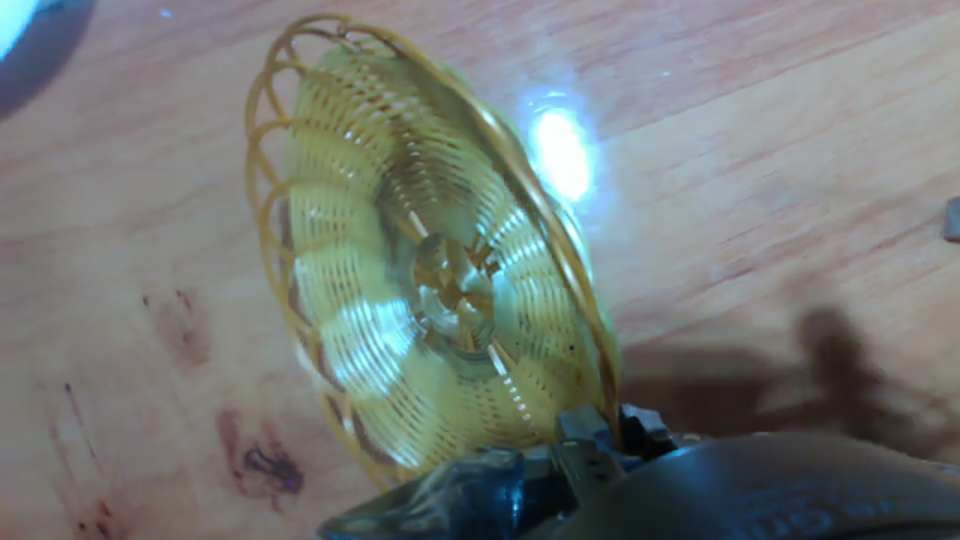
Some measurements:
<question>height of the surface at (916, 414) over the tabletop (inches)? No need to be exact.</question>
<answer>Approx. 0 inches.</answer>
